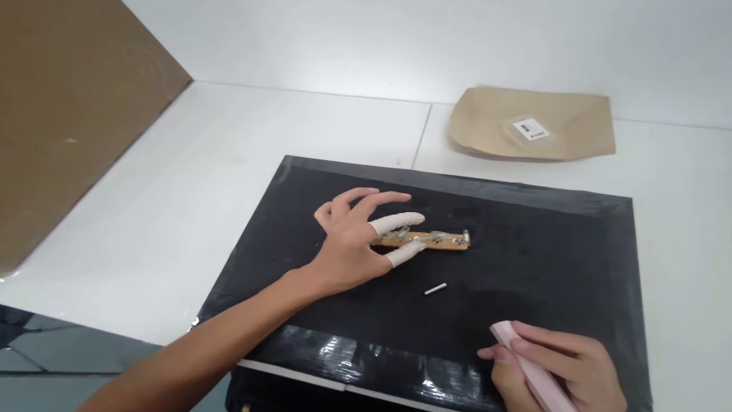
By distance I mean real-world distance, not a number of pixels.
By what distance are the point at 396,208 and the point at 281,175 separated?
6.68 inches

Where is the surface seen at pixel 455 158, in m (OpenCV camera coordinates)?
(0.120, -0.083, 0.358)

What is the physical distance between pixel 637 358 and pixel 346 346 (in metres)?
0.28

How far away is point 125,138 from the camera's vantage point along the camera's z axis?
0.40 meters

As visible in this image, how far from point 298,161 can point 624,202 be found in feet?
1.36

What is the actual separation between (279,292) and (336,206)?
11.9cm

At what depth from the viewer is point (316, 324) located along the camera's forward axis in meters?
0.26

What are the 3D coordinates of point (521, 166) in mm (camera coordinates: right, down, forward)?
(200, -65, 340)

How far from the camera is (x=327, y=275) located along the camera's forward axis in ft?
0.77

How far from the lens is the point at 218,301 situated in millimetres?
281

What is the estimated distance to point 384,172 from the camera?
357mm

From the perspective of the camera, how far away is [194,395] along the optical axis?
0.20 metres

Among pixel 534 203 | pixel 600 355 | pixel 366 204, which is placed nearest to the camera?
pixel 600 355

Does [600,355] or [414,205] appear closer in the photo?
[600,355]

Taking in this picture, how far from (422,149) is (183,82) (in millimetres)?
421

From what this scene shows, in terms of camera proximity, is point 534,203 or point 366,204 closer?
point 366,204

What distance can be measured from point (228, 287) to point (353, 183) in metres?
0.22

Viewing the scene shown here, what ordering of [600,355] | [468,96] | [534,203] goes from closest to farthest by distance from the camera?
[600,355], [534,203], [468,96]

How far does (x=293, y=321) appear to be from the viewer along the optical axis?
0.27 m

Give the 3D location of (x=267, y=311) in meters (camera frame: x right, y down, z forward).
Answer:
(-0.089, 0.125, 0.223)

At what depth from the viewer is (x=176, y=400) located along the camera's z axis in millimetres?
192

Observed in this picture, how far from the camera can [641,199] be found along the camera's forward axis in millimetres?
305

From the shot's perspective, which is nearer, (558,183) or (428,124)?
(558,183)
